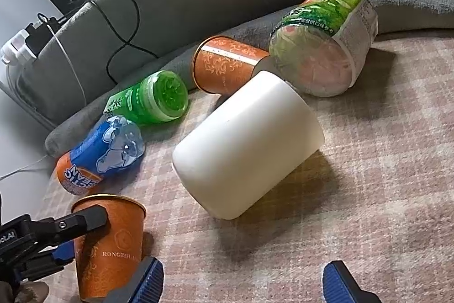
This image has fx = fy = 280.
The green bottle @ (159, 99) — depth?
about 0.310 meters
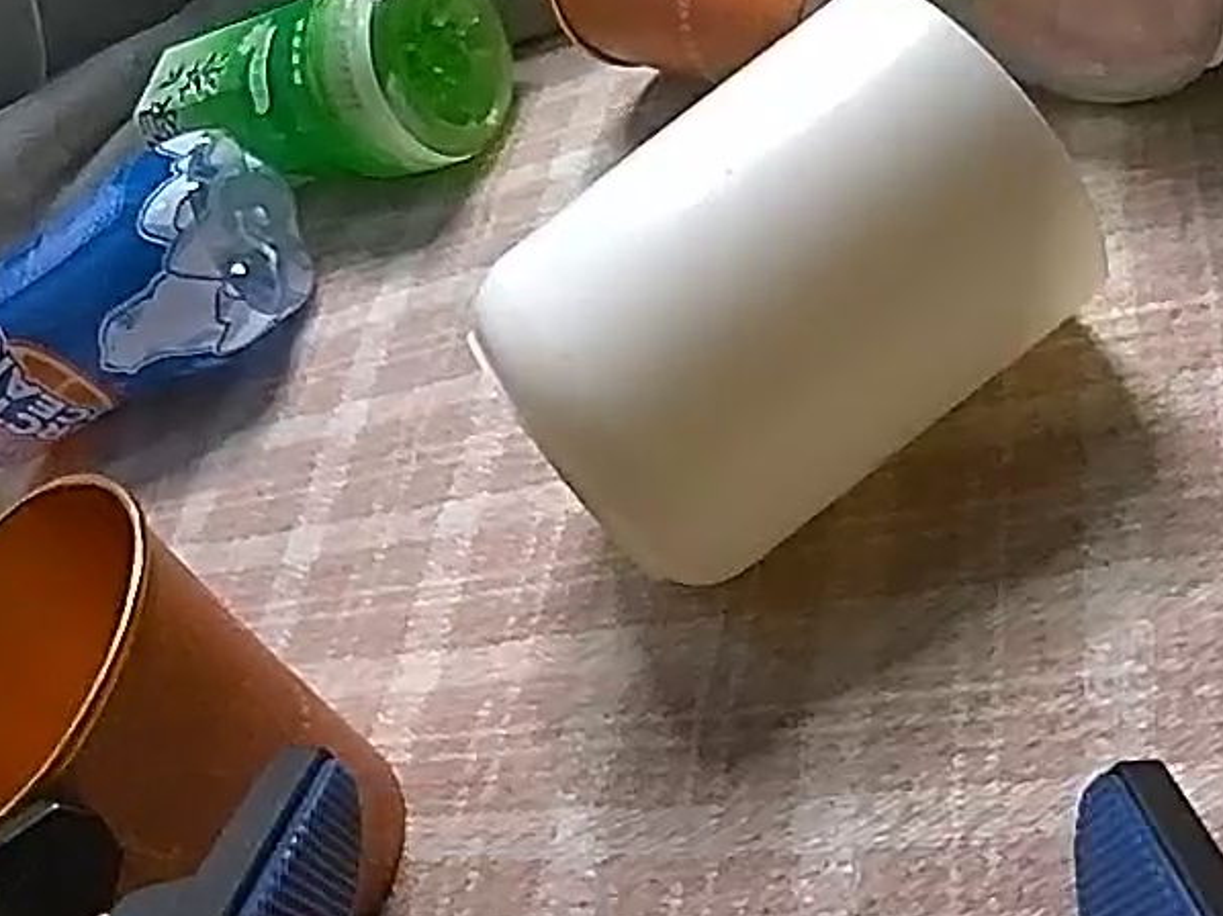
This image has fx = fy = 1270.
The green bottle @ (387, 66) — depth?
about 0.326 meters
